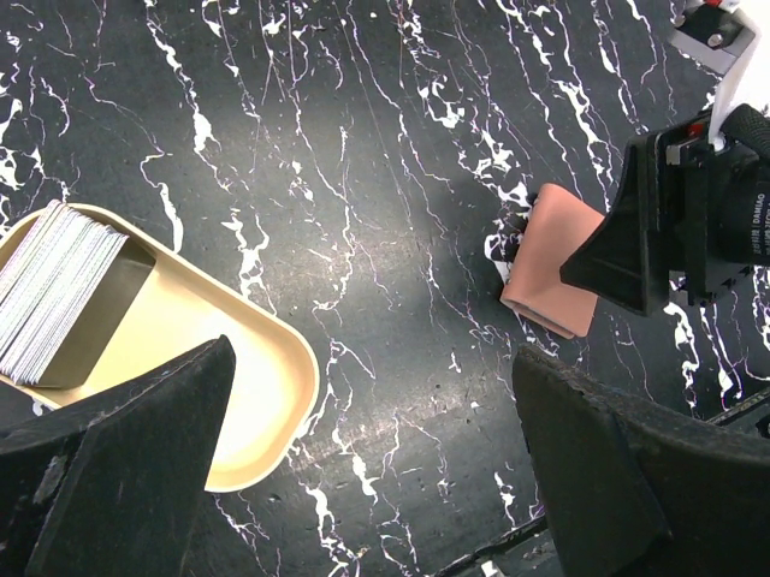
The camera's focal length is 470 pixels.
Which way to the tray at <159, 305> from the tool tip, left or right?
left

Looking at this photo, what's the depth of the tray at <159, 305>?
298mm

